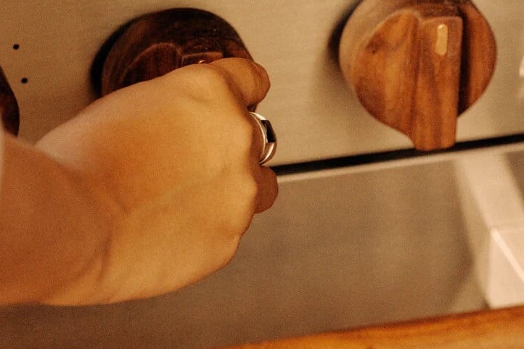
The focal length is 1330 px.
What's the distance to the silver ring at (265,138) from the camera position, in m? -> 0.485 m
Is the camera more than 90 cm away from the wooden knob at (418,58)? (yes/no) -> no
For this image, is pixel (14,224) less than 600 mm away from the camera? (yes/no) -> yes
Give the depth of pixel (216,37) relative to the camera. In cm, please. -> 48.6 cm
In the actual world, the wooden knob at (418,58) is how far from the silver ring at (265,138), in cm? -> 6.9 cm
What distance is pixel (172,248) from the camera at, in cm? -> 45.2 cm
